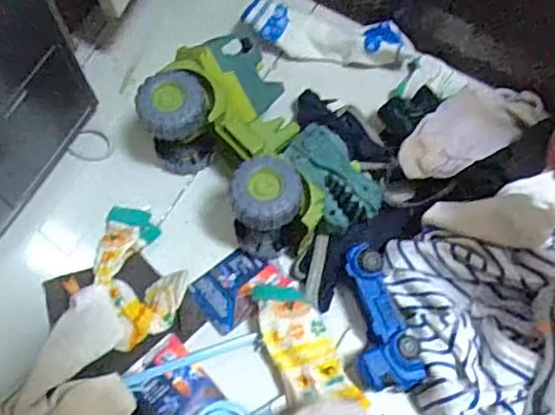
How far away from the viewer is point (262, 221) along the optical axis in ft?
1.50

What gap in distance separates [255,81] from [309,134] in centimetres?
7.8

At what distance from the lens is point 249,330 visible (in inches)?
20.84

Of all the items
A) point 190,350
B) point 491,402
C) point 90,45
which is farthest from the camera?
point 90,45

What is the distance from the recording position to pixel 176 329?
0.51 metres

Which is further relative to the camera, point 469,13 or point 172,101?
point 469,13

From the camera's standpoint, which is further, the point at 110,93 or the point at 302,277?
the point at 110,93

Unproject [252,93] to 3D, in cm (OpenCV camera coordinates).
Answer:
(-2.4, -10.7, 54.3)

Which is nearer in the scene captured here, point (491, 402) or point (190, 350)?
point (491, 402)

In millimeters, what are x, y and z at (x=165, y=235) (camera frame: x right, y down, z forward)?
(-107, 27, 554)

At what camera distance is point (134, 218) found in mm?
554

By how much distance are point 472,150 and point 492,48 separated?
0.400ft

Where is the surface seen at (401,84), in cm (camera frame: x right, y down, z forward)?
(13.5, -13.3, 62.6)

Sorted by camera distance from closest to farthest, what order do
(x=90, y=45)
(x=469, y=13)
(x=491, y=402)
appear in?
(x=491, y=402)
(x=469, y=13)
(x=90, y=45)

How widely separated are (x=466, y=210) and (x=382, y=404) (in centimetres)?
17.9

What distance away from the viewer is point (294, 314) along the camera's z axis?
1.621ft

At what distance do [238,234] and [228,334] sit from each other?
9.3 centimetres

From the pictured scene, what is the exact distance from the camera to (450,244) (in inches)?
19.41

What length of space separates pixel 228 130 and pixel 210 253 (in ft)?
0.40

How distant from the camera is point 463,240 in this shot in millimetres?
494

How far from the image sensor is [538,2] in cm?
52.2

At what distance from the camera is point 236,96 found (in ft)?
1.76

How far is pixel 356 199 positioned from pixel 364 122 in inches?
4.86
